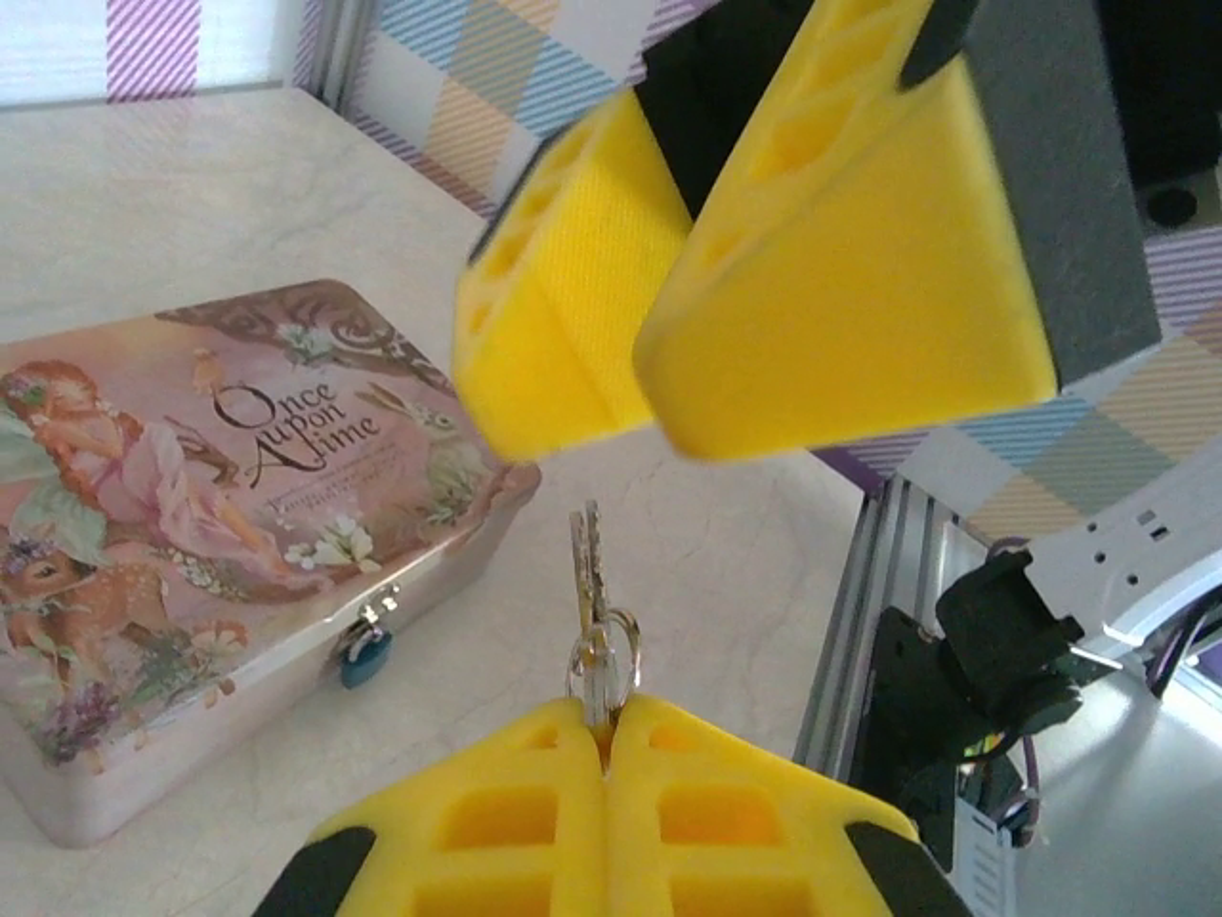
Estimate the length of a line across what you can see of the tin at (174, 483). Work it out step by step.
Real size ≈ 18.9 cm
Opposite edges: (69, 332), (315, 687)
Size in the image = √((315 − 69)² + (687 − 332)²) = 432 px
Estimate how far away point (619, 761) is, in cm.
7.5
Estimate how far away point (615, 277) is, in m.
0.117
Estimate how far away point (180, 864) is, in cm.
28.5
